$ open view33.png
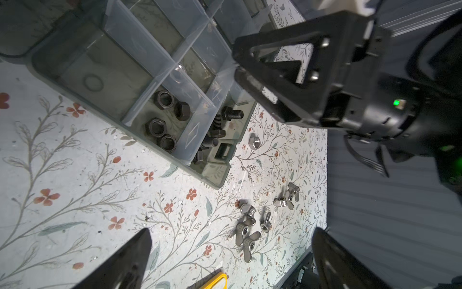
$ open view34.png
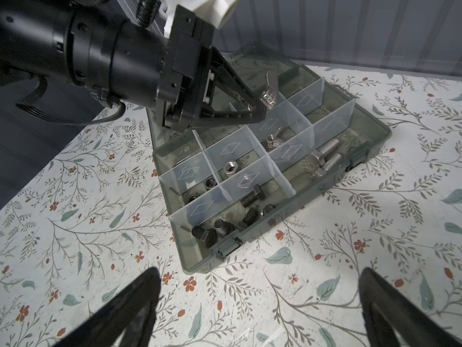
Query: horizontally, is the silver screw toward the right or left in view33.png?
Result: right
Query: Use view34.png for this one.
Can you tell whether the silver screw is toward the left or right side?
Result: right
